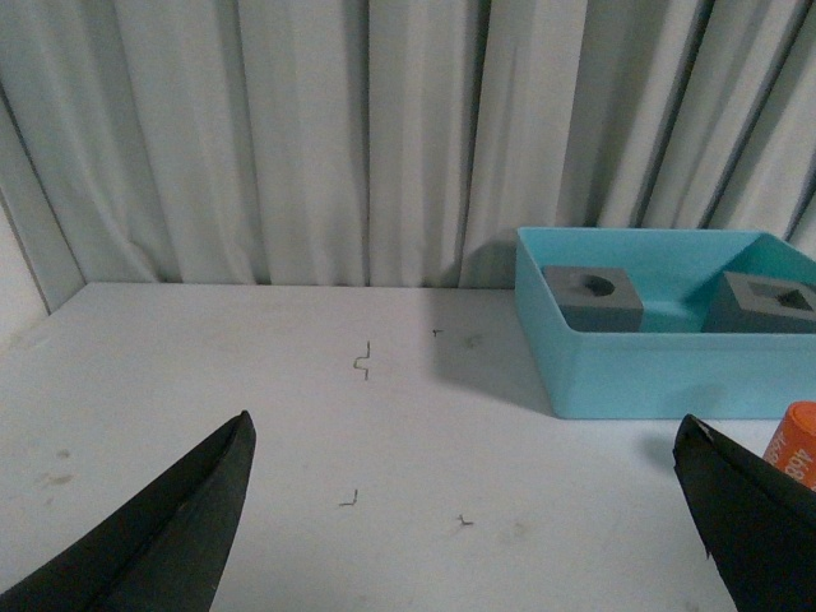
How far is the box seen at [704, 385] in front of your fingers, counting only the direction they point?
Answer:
28.0 centimetres.
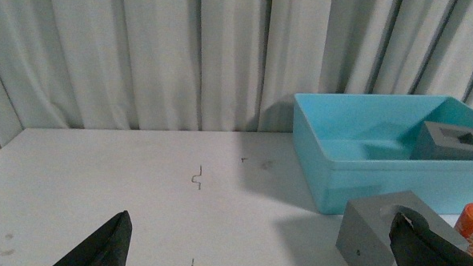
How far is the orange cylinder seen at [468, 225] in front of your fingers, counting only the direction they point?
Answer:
19.3 centimetres.
